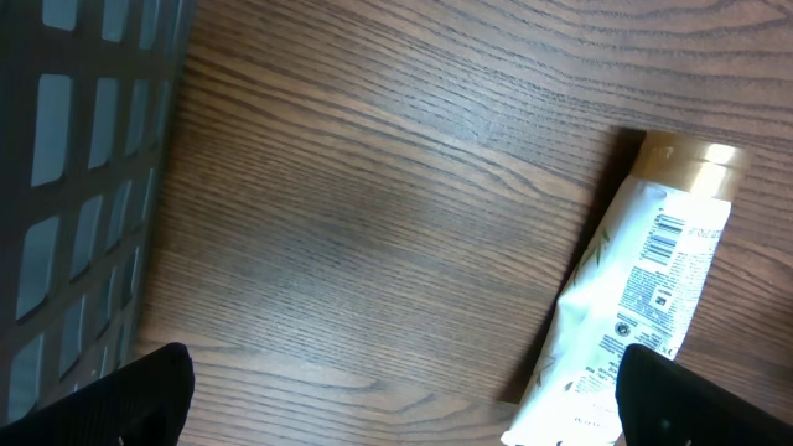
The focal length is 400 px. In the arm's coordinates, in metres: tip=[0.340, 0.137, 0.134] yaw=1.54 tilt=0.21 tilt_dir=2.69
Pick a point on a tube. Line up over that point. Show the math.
Tube: pixel (628, 297)
Where the gripper would land: (376, 217)
Error right in the image ≈ 0.147 m
Error up in the image ≈ -0.045 m
Image right, in the arm's axes = (cos(yaw), sin(yaw)) = (cos(1.54), sin(1.54)) = (0.031, 1.000)
Image up, in the arm's axes = (-sin(yaw), cos(yaw)) = (-1.000, 0.031)
Move = error right × image right + error up × image up = 0.147 × (0.031, 1.000) + (-0.045) × (-1.000, 0.031) = (0.050, 0.146) m
Goal = tip + move = (0.340, 0.137) + (0.050, 0.146) = (0.390, 0.283) m
Distance to move = √(0.050² + 0.146²) = 0.154 m
Lined up already (within 0.02 m)? 0.154 ≥ 0.02, so no
